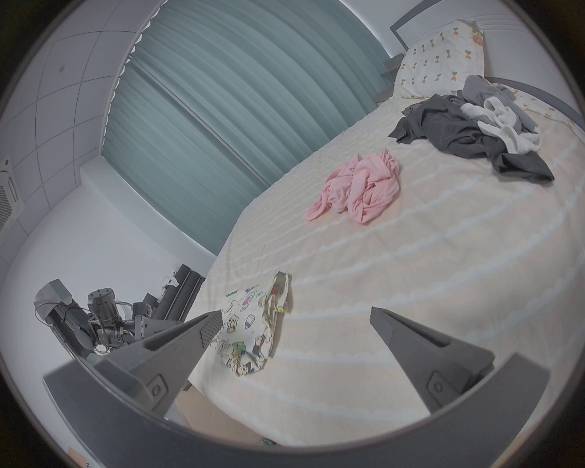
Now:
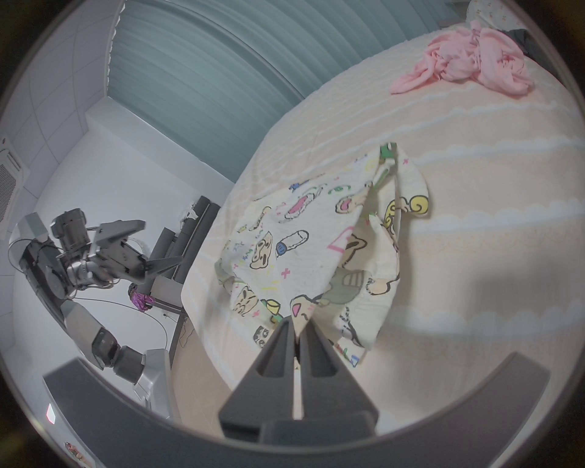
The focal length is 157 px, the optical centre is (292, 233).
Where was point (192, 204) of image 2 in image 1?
[173, 272]
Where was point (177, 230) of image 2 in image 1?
[159, 296]
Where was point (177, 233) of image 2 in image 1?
[159, 299]
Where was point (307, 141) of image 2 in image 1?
[260, 247]
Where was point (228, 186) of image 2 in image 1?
[207, 257]
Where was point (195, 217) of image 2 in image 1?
[176, 284]
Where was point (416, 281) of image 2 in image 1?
[279, 338]
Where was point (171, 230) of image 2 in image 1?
[154, 296]
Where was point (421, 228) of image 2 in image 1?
[284, 318]
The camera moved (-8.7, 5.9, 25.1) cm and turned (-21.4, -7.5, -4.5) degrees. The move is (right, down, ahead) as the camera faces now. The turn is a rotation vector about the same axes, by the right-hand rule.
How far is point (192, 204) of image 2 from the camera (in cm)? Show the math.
Match in image 1: (173, 272)
Lens distortion: too large to triangulate
Depth by eye ≈ 193.0 cm
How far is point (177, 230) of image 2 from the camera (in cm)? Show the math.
Match in image 1: (159, 296)
Lens distortion: too large to triangulate
Depth by eye ≈ 182.7 cm
